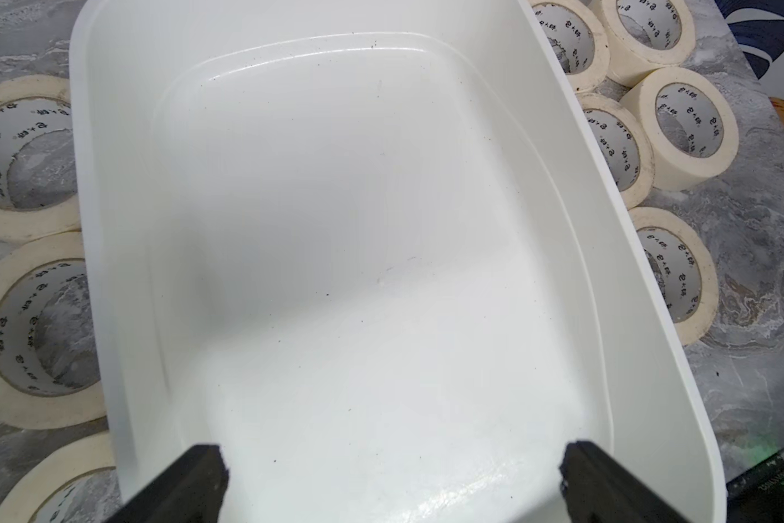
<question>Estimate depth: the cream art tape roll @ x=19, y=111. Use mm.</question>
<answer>264 mm, roughly.</answer>
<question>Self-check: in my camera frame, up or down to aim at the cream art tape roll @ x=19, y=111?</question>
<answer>Up, in the image.</answer>
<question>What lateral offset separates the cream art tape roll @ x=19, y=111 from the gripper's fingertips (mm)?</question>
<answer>266 mm to the left, more or less.</answer>
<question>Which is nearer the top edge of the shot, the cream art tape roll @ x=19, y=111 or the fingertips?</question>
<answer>The cream art tape roll @ x=19, y=111 is closer to the top edge than the fingertips.</answer>
